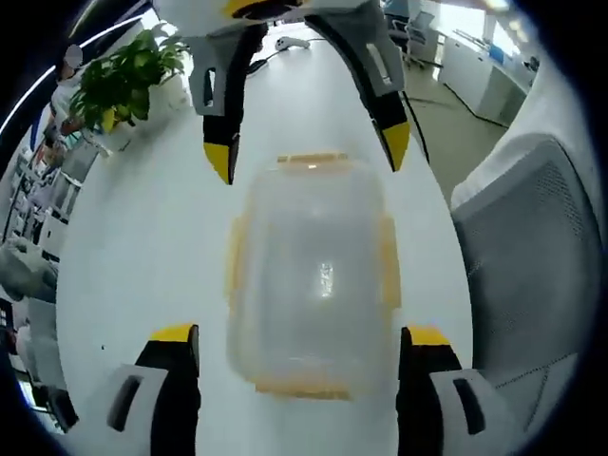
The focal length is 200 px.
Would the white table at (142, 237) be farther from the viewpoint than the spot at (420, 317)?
Yes.
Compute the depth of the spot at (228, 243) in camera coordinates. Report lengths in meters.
0.225 meters.
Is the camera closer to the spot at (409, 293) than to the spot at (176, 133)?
Yes.
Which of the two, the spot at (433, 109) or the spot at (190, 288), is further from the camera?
The spot at (433, 109).
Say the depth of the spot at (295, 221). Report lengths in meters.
0.220 meters.
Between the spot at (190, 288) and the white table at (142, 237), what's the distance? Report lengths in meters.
0.150 meters.
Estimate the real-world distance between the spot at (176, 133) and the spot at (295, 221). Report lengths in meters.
0.389 meters.
